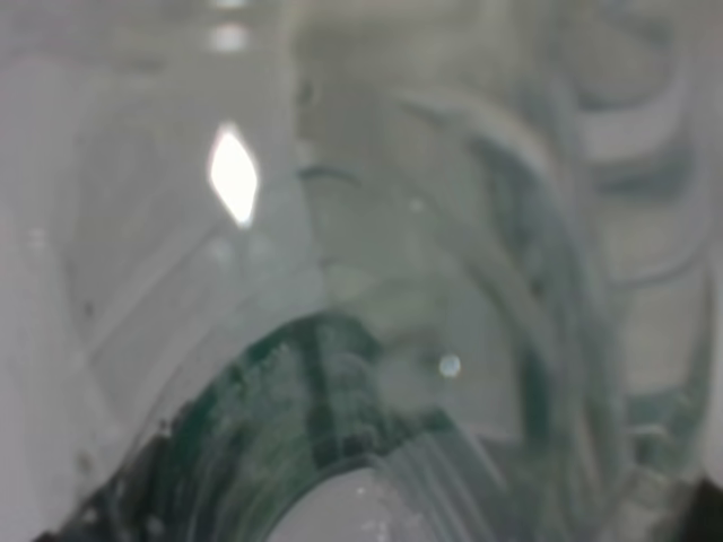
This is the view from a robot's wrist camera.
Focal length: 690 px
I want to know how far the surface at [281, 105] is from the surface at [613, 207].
about 11.9cm
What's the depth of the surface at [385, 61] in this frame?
about 25.1cm
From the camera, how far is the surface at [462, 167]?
about 24.3cm
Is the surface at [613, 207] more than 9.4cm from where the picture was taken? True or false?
true
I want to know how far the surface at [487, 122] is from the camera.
about 24.5cm
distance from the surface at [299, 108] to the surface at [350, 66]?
about 2.5cm
